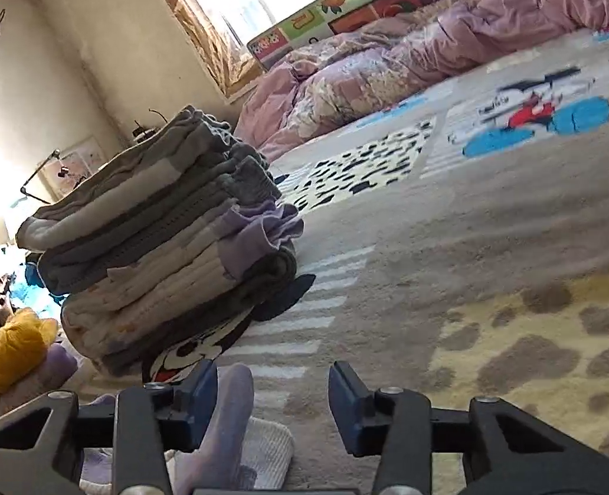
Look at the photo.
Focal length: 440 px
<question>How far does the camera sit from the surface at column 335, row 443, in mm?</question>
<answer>191 mm</answer>
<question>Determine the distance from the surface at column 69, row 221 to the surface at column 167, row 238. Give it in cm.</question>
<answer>10.0 cm</answer>
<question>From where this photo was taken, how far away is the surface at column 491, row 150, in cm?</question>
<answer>42.9 cm</answer>
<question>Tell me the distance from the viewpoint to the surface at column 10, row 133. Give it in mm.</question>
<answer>1663 mm</answer>
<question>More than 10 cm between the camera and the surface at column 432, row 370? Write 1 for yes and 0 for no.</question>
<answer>1</answer>
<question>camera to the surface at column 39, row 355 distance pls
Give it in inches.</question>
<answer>17.6 in</answer>
